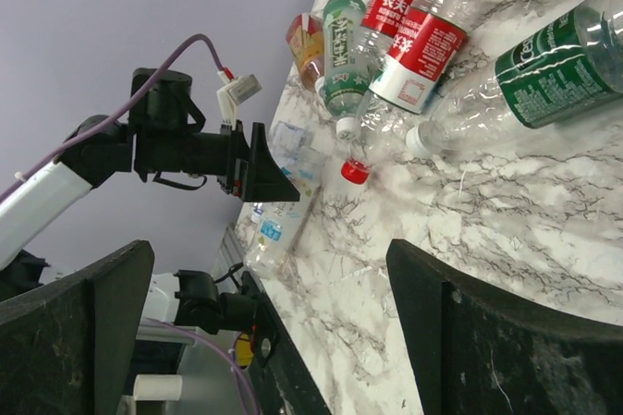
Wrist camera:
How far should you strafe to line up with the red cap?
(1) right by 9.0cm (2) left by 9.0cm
(1) right by 9.0cm
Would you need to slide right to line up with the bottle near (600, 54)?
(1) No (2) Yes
(2) Yes
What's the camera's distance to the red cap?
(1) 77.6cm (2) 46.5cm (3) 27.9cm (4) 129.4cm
(2) 46.5cm
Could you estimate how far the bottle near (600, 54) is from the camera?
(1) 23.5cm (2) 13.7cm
(1) 23.5cm
